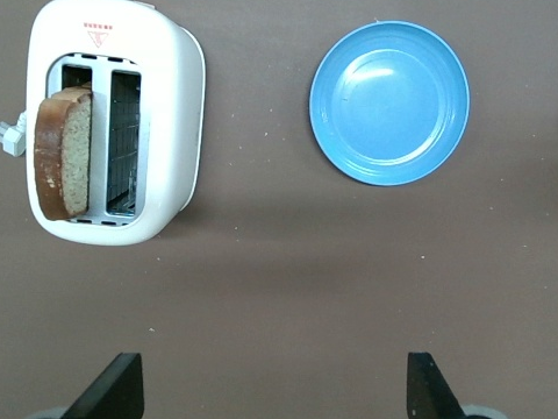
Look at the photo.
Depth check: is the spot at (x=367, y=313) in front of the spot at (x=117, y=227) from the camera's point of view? no
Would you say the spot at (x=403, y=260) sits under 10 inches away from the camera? no
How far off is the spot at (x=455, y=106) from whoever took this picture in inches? around 21.6 inches
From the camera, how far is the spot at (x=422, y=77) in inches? around 21.6 inches
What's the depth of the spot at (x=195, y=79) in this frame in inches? around 18.9 inches
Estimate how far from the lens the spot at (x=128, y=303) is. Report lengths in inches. around 24.3 inches
